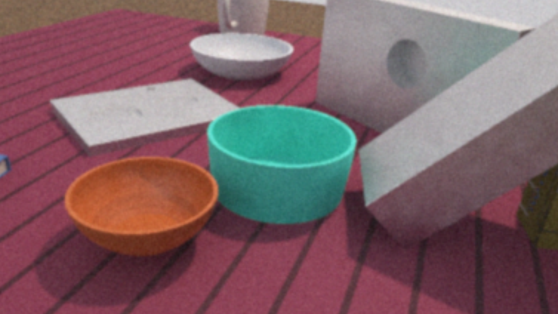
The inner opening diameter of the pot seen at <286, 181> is 4 inches.
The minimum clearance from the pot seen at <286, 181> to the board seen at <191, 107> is 3 inches.
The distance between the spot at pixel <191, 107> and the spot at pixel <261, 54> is 9 inches.
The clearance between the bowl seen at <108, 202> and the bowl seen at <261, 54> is 10 inches.
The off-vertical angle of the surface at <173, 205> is 47°.
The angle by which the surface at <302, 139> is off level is 85°.
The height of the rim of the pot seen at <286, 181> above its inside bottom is 2 inches.
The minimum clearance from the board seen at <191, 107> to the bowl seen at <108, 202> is 4 inches.
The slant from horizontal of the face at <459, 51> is 90°.
